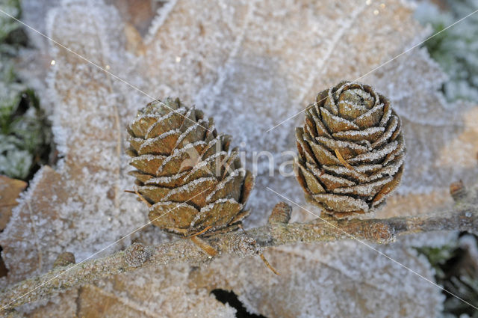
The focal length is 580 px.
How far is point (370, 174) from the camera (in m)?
0.123
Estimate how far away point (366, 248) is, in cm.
15.2
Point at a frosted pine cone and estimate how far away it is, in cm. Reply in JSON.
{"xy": [349, 150], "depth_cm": 12.1}
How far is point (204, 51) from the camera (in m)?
0.162
